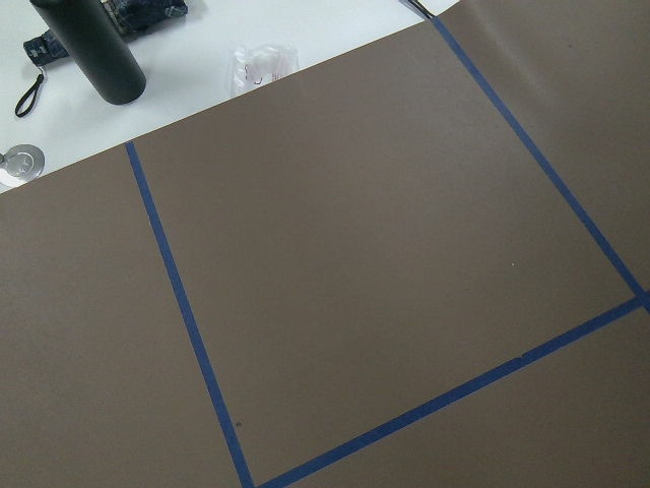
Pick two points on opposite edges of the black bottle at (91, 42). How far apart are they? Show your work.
True size ≈ 6.7 cm
Edge pixels: (73, 57), (113, 26)
Size in the image = √((113 − 73)² + (57 − 26)²) = 51 px
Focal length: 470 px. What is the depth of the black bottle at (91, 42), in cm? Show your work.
Distance = focal length × true size / size in the image = 470 × 6.7 / 51 = 61.7 cm
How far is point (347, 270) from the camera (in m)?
0.476
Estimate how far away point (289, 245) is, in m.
0.490
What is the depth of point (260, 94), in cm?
56.2
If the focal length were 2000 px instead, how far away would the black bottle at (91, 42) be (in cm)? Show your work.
Distance = focal length × true size / size in the image = 2000 × 6.7 / 51 = 262.7 cm
